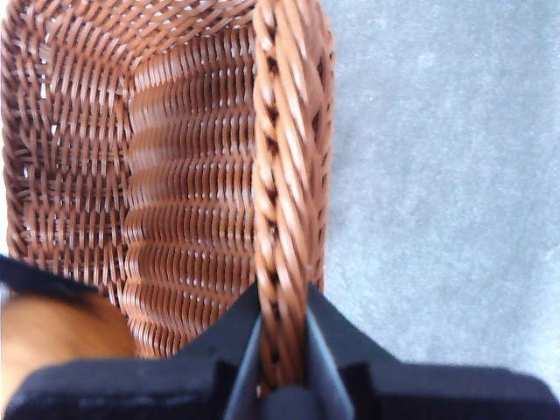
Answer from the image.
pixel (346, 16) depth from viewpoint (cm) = 28.9
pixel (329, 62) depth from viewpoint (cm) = 11.9
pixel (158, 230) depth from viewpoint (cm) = 21.3
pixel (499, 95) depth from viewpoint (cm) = 23.3
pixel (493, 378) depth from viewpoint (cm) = 5.8
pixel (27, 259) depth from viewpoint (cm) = 20.1
